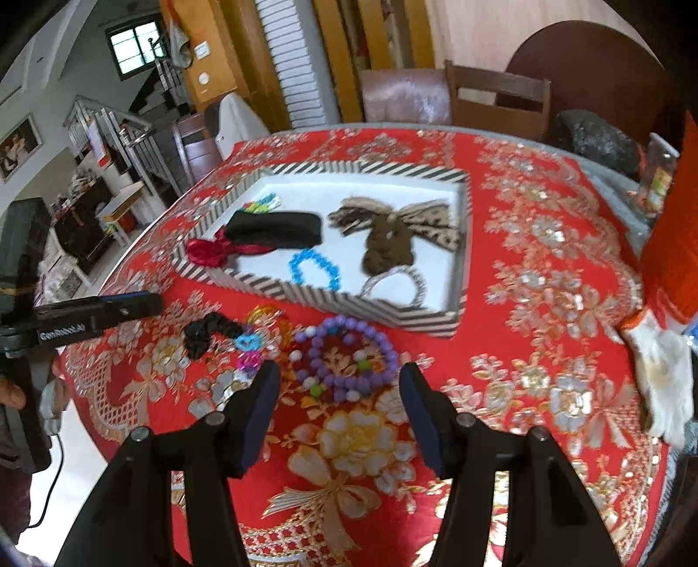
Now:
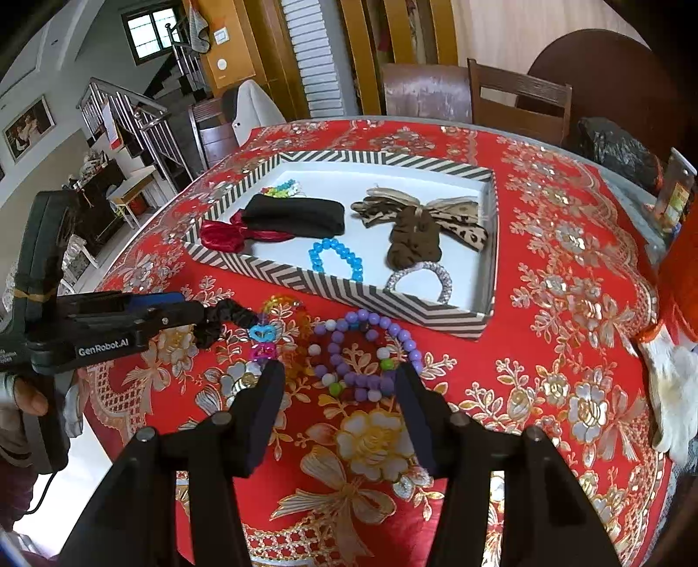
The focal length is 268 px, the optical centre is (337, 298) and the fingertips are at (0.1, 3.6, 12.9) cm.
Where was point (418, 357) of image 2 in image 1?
[395, 357]
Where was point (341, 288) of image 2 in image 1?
[318, 296]
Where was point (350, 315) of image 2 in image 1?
[327, 321]
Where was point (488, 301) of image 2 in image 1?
[460, 300]
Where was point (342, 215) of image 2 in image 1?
[319, 226]
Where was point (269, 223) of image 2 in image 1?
[250, 237]
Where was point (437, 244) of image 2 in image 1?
[409, 248]
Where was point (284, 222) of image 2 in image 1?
[265, 236]
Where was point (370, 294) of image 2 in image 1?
[345, 300]
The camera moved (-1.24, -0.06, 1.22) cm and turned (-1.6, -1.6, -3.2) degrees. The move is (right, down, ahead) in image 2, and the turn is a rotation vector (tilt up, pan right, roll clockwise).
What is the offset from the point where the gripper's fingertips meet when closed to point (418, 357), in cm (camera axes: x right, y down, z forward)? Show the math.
Same point in image 1: (395, 357)
Lens distortion: too large to triangulate
Estimated depth ~ 17.8 cm
Right of the camera ~ 5.7 cm
Down from the camera ~ 4.1 cm
Offset = (right, down, depth) - fingertips = (5.7, 4.1, 17.8) - (0.1, 3.6, 12.9) = (5.6, 0.5, 4.9) cm
Would the fingertips close on that exact spot? no
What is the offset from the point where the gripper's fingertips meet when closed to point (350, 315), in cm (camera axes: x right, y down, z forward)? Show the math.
Same point in image 1: (327, 321)
Lens distortion: small
With the camera's turn undone = (327, 321) rotated by (1.6, 1.6, 3.2) degrees = (333, 313)
Disparity in x = 333 - 350 = -17 px
Pixels from centre = 333 - 337 = -4 px
Depth = (focal length * move right - pixels from centre * move ahead) / disparity = (268 * (-1.24) - (-4) * 1.22) / (-17) = (-332.32 - (-4.88)) / (-17) = -327.44 / (-17) = 19.3 cm
Right of the camera = (x - centre x) * depth / focal length = (350 - 337) * 19.3 / 268 = 0.9 cm
Down from the camera = (y - centre y) * depth / focal length = (315 - 298) * 19.3 / 268 = 1.2 cm
Offset = (right, down, depth) - fingertips = (0.9, 1.2, 19.3) - (0.1, 3.6, 12.9) = (0.8, -2.4, 6.4) cm
Would the fingertips close on that exact spot? no
